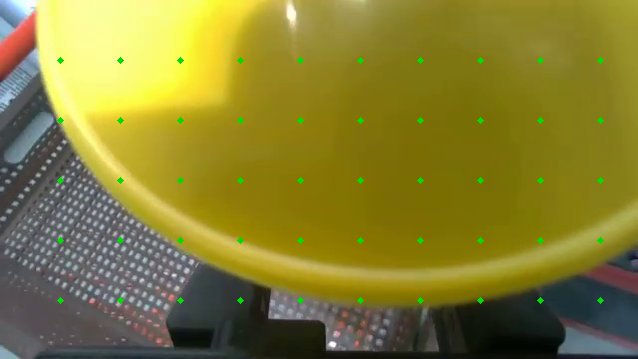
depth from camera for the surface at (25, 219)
Approximately 39.9 cm
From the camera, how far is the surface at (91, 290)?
Approximately 37.1 cm
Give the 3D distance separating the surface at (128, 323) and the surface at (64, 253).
Approximately 12.2 cm
